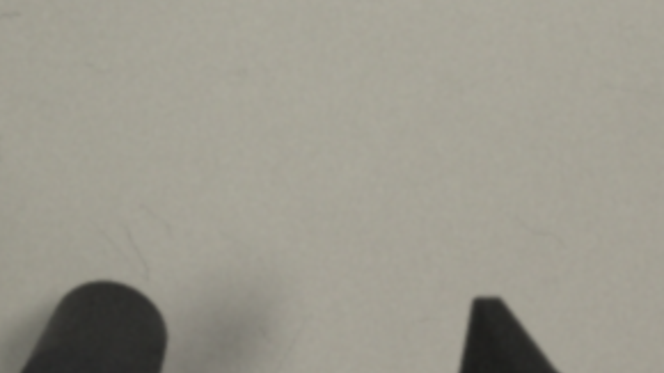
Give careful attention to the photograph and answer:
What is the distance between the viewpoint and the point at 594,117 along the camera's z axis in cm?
15.7

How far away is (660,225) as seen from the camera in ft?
0.55

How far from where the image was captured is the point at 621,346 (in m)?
0.18

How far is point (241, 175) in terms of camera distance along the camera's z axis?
0.15 metres

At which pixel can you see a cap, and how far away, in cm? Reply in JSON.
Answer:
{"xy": [95, 371], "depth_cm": 12.7}

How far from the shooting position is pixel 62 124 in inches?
5.65

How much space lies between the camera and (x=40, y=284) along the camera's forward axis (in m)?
0.15
